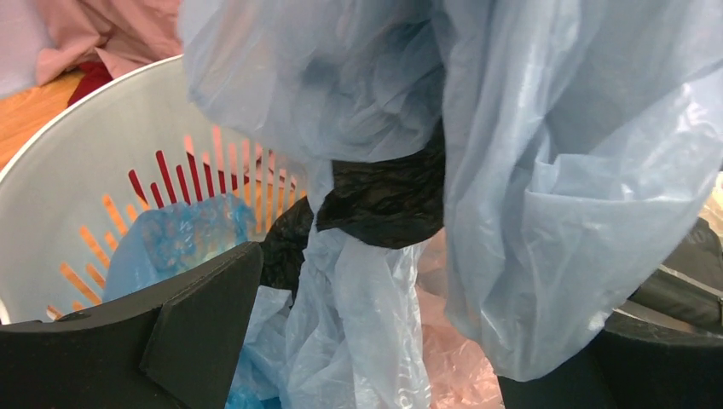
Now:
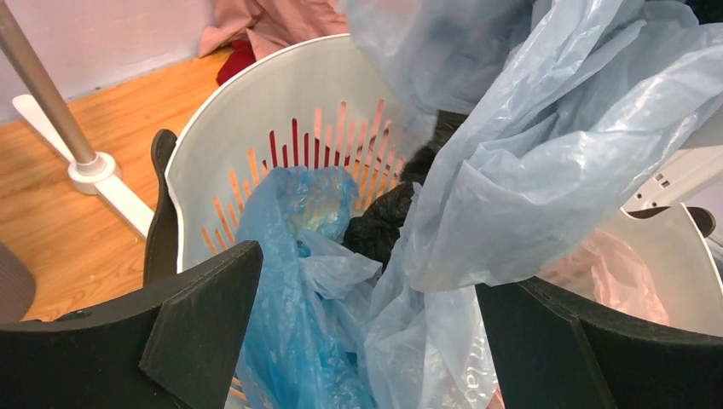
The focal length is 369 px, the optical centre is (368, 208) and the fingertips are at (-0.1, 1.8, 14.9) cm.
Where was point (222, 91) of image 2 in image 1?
[42, 136]
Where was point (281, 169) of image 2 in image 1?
[154, 212]
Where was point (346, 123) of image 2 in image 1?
[224, 146]
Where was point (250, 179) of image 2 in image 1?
[114, 231]
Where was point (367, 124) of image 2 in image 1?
[249, 144]
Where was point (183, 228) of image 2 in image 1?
[11, 310]
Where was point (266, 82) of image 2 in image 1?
[108, 116]
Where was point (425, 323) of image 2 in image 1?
[349, 353]
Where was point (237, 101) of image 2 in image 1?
[69, 145]
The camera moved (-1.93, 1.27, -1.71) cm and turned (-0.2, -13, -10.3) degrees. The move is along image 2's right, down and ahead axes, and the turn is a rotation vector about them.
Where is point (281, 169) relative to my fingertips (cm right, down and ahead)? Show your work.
Match in image 1: (154, 212)
Lens distortion: small, but there's too little parallax to triangulate reliably
Depth ≈ 33.0 cm
Right of the camera = (x − centre x) × depth / focal length = (281 − 368) × 33.0 / 369 = -7.8 cm
Down from the camera = (y − centre y) × depth / focal length = (169 − 208) × 33.0 / 369 = -3.5 cm
From the fingertips = (right, down, depth) − fingertips = (-7.8, -3.5, 33.0) − (-0.1, 1.8, 14.9) = (-7.7, -5.3, 18.1) cm
Between the fingers? no
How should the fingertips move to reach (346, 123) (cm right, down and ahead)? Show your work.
Match in image 1: (224, 146)
Lens distortion: small, but there's too little parallax to triangulate reliably
Depth ≈ 37.9 cm
Right of the camera = (x − centre x) × depth / focal length = (346 − 368) × 37.9 / 369 = -2.3 cm
Down from the camera = (y − centre y) × depth / focal length = (123 − 208) × 37.9 / 369 = -8.7 cm
From the fingertips = (right, down, depth) − fingertips = (-2.3, -8.7, 37.9) − (-0.1, 1.8, 14.9) = (-2.2, -10.5, 23.0) cm
Between the fingers? no
